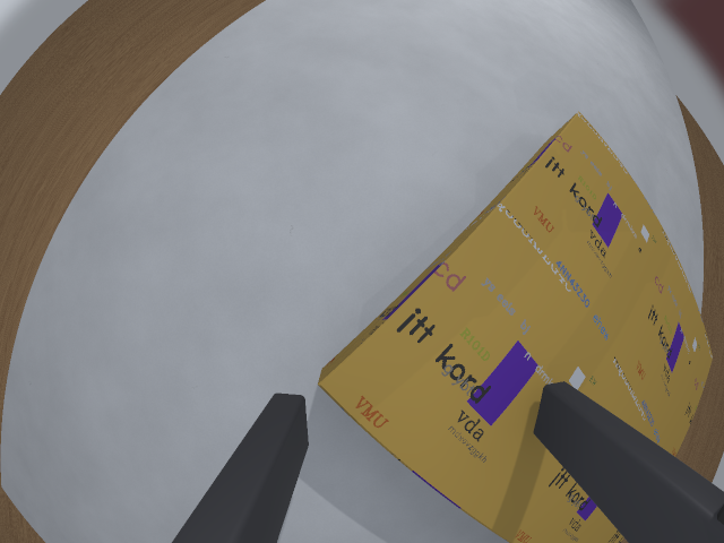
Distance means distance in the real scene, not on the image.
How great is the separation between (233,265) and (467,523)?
0.183 meters

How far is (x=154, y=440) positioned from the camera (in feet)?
0.358

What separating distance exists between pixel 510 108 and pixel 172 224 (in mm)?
219

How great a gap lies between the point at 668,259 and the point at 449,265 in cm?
16.1

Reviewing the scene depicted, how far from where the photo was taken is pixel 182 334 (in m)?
0.122

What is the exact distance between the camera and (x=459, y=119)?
15.8cm

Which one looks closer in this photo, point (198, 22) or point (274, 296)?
point (274, 296)

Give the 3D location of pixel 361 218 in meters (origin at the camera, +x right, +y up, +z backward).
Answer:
(0.000, 0.025, -0.140)

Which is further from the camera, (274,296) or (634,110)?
(634,110)

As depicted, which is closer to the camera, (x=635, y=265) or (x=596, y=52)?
(x=635, y=265)

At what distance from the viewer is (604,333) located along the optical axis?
10.1 centimetres

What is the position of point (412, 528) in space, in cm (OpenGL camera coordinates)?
(2.6, -13.3, -11.3)

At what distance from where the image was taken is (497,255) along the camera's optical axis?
4.02 inches

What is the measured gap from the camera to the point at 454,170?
0.492 ft

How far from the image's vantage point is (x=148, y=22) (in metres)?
1.211

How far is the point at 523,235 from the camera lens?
10.5cm

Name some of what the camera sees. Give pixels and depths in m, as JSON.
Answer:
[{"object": "box", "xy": [525, 328], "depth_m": 0.098}]

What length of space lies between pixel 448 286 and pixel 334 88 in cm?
13.4
